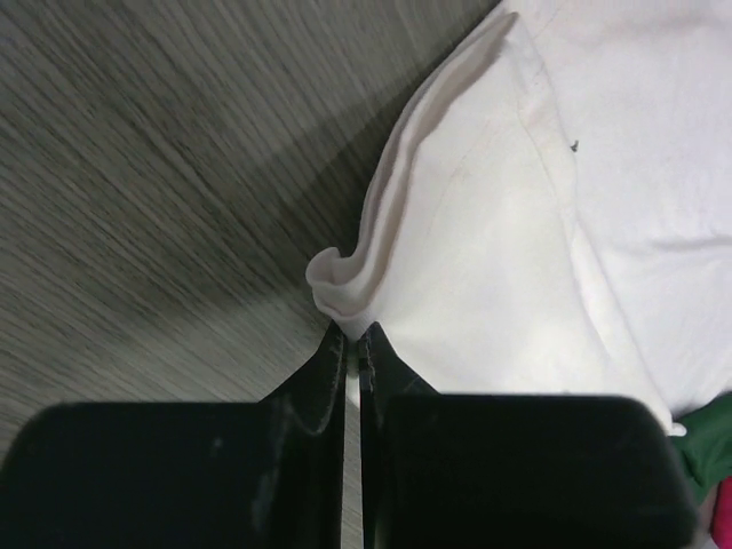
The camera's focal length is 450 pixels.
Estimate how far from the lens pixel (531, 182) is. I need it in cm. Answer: ~19.0 centimeters
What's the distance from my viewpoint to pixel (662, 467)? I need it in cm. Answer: ~3.1 centimeters
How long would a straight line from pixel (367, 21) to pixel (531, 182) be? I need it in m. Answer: ~0.096 meters
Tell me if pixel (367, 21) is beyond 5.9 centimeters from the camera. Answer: yes
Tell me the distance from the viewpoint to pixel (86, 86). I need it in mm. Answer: ~110 millimeters
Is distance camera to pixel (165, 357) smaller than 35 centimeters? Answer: yes
